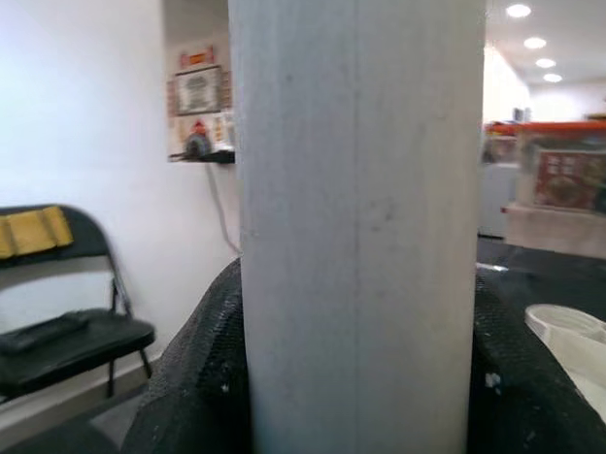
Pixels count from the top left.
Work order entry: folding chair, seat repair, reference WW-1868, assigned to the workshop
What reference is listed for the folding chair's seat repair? WW-1868
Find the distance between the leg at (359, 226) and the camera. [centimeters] 5.4 cm
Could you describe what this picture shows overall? A pale grey, upright object fills the middle of the view, with dark, textured gripper parts on either side of it. Behind it is a white-walled room with a black chair on the left, a small wall shelf holding a few items, and a dark surface with containers on the right. Round lights glow in the ceiling at the top right, and the background is rather blurry.
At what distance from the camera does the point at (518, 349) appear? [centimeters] 6.0 cm
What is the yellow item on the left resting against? The backrest of the black chair
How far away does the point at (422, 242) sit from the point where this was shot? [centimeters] 5.5 cm
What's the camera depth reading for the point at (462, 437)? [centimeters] 6.2 cm
